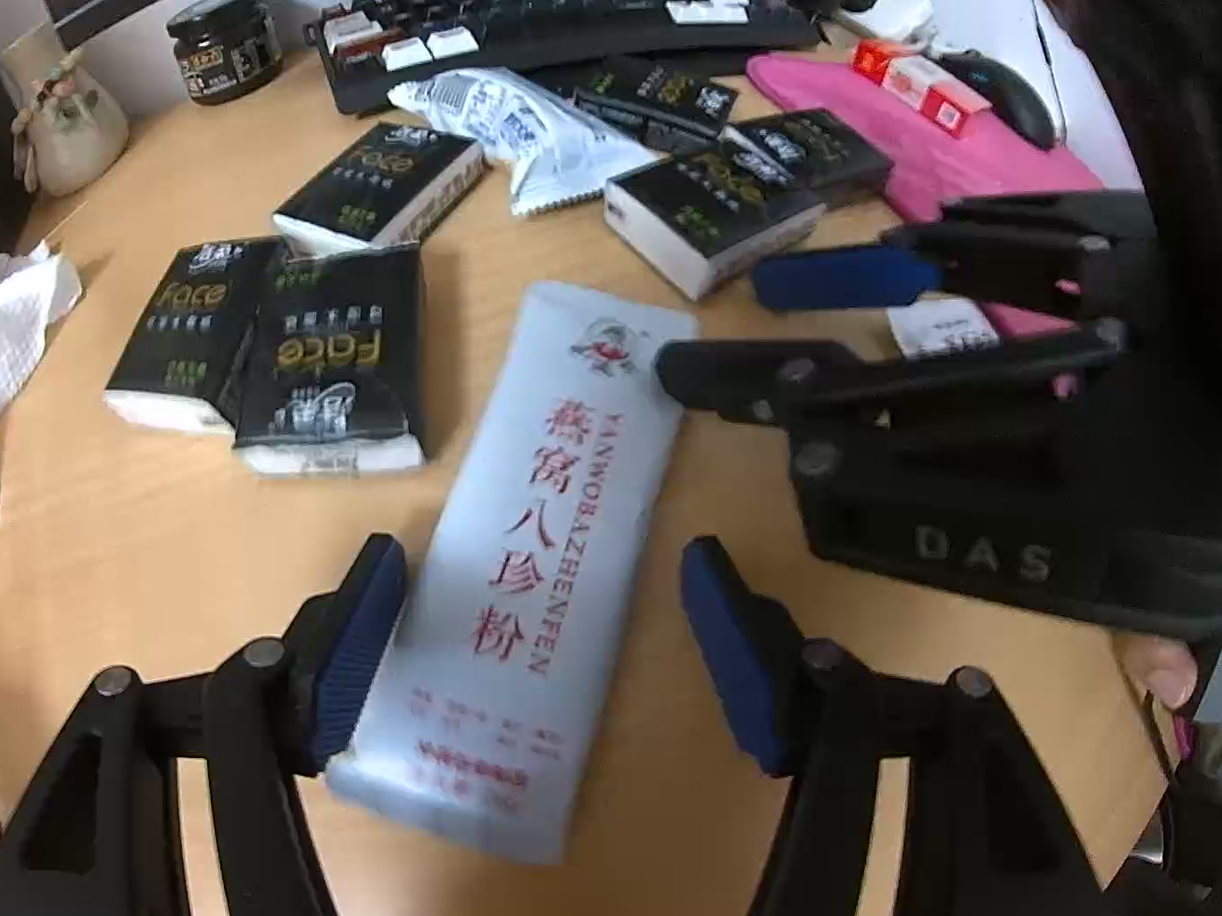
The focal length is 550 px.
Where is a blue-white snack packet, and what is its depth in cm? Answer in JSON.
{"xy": [519, 125], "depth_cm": 17.8}
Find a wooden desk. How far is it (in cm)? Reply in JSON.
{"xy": [127, 562], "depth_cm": 12.2}
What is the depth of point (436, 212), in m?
0.18
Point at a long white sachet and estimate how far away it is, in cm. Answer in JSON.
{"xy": [537, 553], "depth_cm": 11.8}
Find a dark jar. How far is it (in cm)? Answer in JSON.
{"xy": [225, 45], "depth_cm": 23.2}
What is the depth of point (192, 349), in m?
0.13
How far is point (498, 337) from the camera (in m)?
0.16
